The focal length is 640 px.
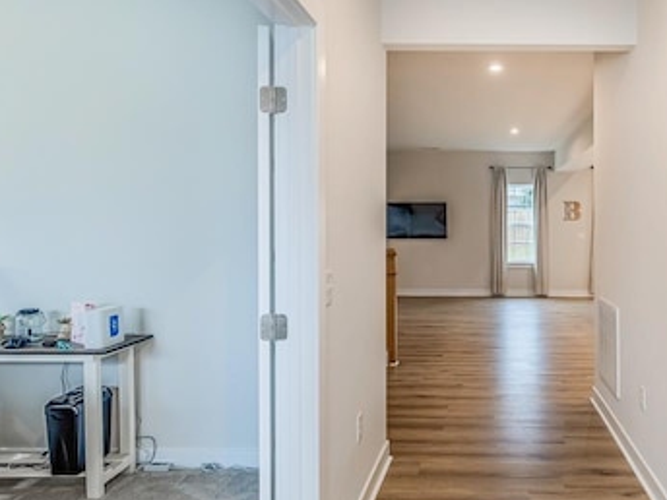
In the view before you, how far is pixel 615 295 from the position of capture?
379cm

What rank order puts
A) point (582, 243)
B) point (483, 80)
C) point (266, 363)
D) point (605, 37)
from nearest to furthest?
point (266, 363)
point (605, 37)
point (483, 80)
point (582, 243)

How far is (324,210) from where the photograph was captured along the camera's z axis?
2123 millimetres

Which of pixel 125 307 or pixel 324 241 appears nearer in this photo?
pixel 324 241

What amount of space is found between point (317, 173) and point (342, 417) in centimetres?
96

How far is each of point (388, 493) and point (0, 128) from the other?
2808mm

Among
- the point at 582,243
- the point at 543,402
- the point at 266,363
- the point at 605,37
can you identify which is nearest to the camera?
the point at 266,363

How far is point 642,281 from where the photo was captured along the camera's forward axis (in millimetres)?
3140

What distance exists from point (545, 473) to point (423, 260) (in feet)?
29.6

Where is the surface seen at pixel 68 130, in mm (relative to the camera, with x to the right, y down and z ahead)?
(-1390, -626, 3675)

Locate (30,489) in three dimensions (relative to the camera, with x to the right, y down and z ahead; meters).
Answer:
(-1.50, 1.21, 3.36)

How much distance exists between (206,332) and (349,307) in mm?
1272

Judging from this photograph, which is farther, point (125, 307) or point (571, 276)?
point (571, 276)

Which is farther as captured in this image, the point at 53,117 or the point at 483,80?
the point at 483,80

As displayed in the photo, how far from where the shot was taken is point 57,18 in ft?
12.1

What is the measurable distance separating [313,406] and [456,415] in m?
2.59

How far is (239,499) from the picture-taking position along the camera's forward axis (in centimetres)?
311

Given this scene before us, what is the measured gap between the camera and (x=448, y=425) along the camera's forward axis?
13.5ft

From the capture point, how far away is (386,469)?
3.34 metres

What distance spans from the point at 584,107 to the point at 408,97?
2.10m

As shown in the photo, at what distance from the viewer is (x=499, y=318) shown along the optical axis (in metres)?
8.97

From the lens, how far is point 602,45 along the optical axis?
329 cm

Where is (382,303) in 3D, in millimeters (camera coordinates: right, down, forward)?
(270, 286, 3362)
